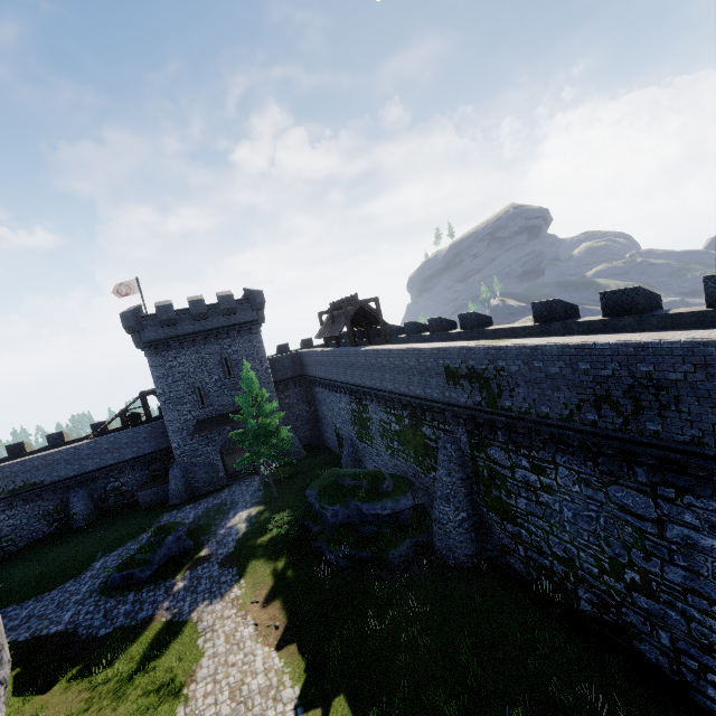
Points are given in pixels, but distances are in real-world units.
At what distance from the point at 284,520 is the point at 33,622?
43.2 ft

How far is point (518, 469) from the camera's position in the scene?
13.9 meters

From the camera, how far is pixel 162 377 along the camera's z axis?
3125 centimetres

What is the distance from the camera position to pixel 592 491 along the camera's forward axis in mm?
11234

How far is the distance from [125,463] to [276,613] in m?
24.3

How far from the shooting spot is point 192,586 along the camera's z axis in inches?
755

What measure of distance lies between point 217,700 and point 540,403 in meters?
15.3

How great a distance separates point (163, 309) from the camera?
3034 cm

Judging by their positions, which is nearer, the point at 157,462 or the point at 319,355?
the point at 319,355

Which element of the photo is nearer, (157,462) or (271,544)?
(271,544)

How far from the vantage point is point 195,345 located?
3209 cm

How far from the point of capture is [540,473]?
12.9 meters

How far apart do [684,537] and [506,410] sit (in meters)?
5.56

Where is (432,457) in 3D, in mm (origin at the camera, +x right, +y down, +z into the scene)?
(4052, 5393, 19500)

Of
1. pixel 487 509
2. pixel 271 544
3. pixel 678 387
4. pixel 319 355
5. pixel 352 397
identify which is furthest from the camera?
pixel 319 355

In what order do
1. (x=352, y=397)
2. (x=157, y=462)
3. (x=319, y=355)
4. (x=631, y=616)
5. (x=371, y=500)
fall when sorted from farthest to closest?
(x=157, y=462), (x=319, y=355), (x=352, y=397), (x=371, y=500), (x=631, y=616)

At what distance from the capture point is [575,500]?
39.0ft

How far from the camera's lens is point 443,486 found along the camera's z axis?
17.1 metres

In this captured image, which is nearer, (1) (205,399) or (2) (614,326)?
(2) (614,326)

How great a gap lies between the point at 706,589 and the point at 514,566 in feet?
24.8

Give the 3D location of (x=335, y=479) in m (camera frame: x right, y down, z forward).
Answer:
(-1.46, 7.70, 22.72)

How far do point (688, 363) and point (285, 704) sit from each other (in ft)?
51.3

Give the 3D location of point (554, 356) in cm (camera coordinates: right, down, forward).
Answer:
(588, -5, 1073)
